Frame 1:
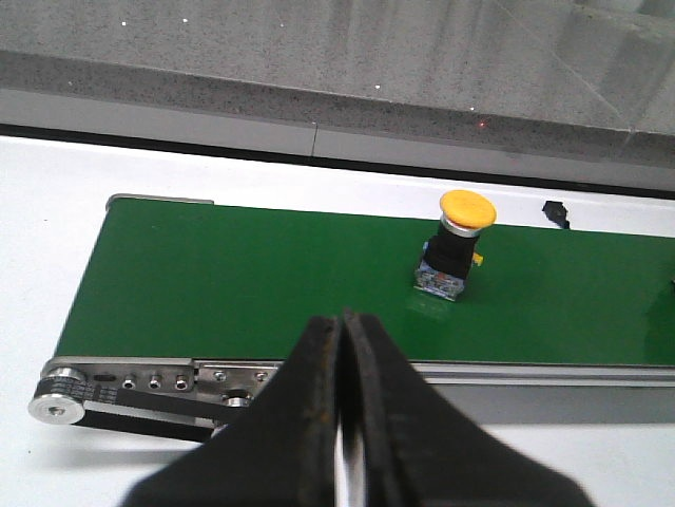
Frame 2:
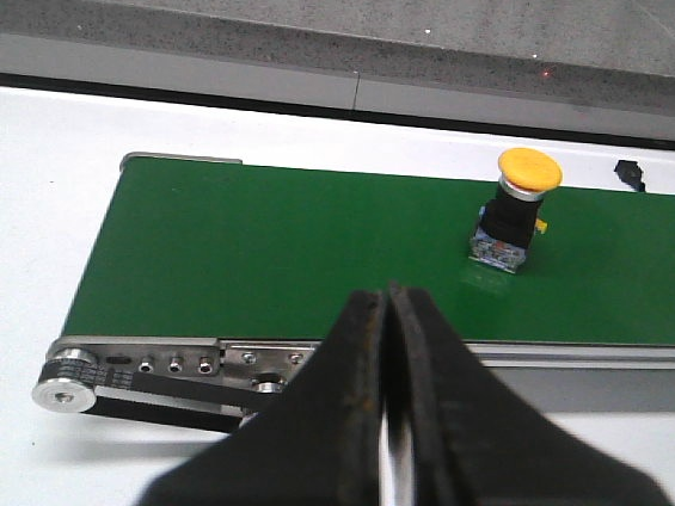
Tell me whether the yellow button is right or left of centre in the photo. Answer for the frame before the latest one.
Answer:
Right.
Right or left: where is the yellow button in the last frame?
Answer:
Right.
